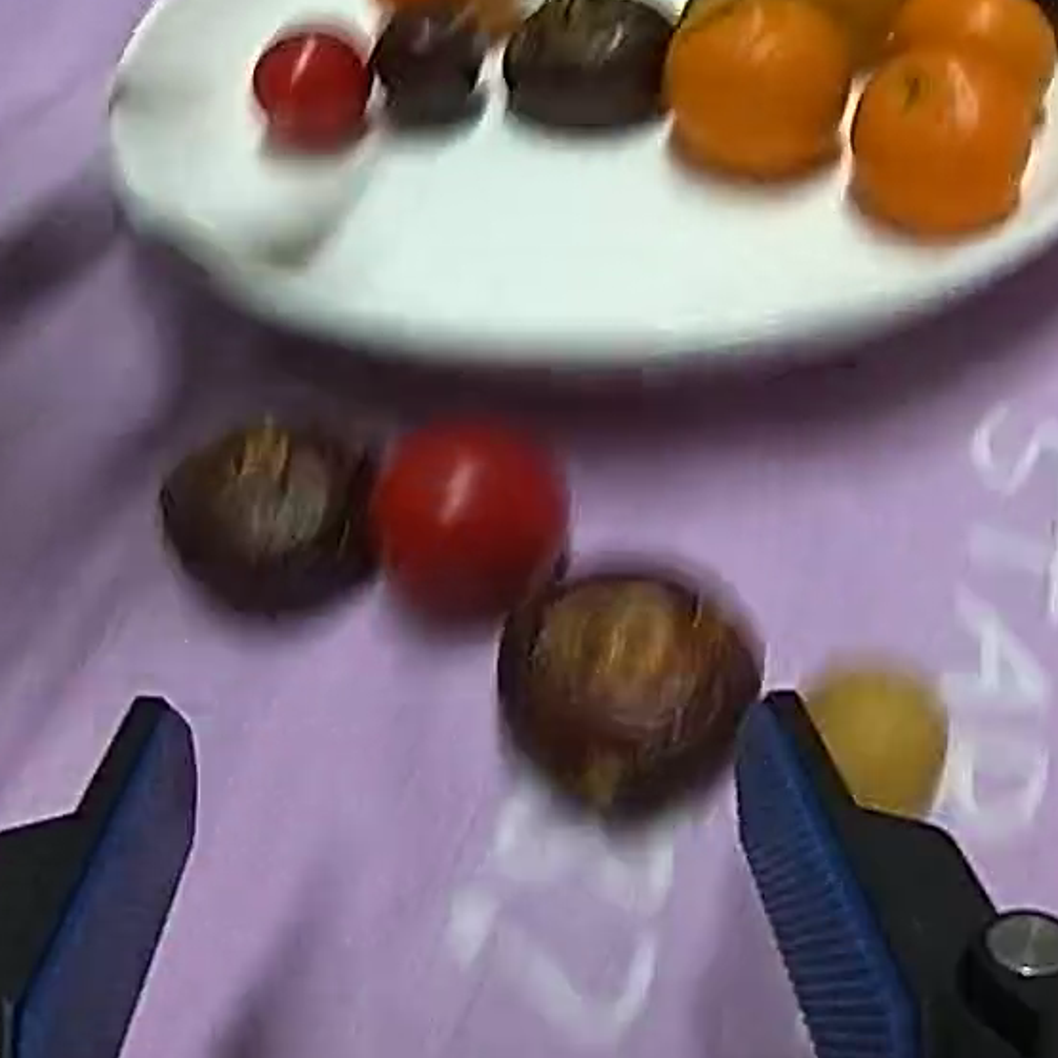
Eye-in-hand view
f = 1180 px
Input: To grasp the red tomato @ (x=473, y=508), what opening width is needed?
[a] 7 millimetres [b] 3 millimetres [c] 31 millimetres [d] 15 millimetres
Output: c
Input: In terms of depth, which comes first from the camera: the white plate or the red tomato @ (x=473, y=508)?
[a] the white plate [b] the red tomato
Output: b
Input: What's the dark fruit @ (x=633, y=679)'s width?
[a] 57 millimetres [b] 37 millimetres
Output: b
